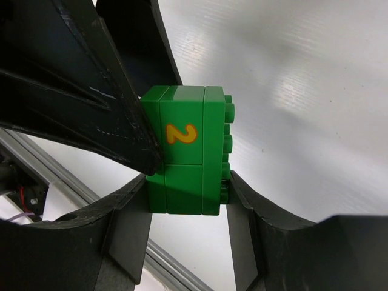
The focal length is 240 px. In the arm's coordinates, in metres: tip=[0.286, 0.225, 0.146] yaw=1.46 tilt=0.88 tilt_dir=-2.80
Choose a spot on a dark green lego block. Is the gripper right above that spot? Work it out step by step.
Dark green lego block: at (182, 163)
Going straight down, the gripper lands at: (189, 174)
Offset right in the picture ~ 0.013 m (measured in the arm's xy plane; from this camera angle, the point appears left of the landing spot)
Offset up in the picture ~ 0.012 m
Picture right, in the arm's axes = (cos(yaw), sin(yaw)) = (cos(1.46), sin(1.46)) = (0.111, 0.994)
Picture up, in the arm's axes = (-sin(yaw), cos(yaw)) = (-0.994, 0.111)
Move = offset right * picture right + offset up * picture up = 0.013 * (0.111, 0.994) + 0.012 * (-0.994, 0.111) = (-0.010, 0.014) m
Target = tip + move = (0.286, 0.225) + (-0.010, 0.014) = (0.276, 0.239) m
Distance to move = sqrt((-0.010)**2 + 0.014**2) = 0.017 m
Lined up (within 0.02 m)? 0.017 < 0.02, so yes
